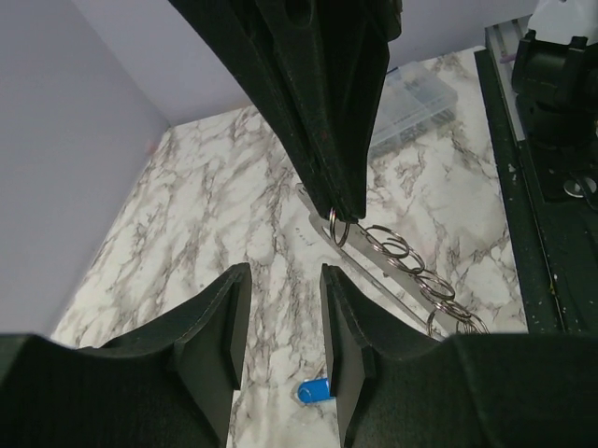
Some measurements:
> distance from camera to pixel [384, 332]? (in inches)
3.1 inches.
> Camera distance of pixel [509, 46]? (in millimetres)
608 millimetres.
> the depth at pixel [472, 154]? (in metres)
0.505 metres.
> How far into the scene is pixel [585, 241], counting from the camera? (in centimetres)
38.0 centimetres.
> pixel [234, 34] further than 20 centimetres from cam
No.
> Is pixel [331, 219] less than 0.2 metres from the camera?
Yes.
